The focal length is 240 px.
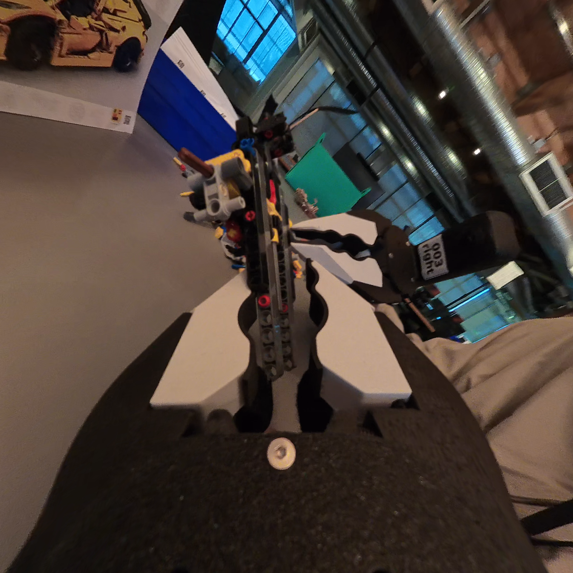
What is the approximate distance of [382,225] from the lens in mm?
239

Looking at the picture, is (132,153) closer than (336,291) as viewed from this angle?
No

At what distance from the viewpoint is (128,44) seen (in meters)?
0.265

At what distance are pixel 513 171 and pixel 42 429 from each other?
453.3 cm

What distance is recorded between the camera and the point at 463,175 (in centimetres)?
460.9

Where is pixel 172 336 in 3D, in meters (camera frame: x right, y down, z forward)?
(-0.039, 0.017, 0.083)

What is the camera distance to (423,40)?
276.7 cm

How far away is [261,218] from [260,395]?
0.164 meters

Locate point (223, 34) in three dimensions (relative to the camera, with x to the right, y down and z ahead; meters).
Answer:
(-1.298, -5.188, 4.943)

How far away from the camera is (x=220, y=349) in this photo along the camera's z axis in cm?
7.8

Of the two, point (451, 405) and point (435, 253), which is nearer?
point (451, 405)

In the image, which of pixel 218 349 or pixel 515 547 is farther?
pixel 218 349

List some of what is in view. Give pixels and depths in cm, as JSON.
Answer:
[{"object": "green tray", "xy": [322, 183], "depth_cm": 135.0}, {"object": "beige sleeve", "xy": [496, 387], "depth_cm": 33.5}, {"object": "grey table", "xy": [93, 248], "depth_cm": 18.9}]

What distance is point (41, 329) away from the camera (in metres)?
0.133

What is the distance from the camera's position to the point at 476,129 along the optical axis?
309.6 cm

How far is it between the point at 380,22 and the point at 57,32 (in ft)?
18.734

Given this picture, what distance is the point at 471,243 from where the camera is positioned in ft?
0.663

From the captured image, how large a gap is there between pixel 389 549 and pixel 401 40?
18.890ft
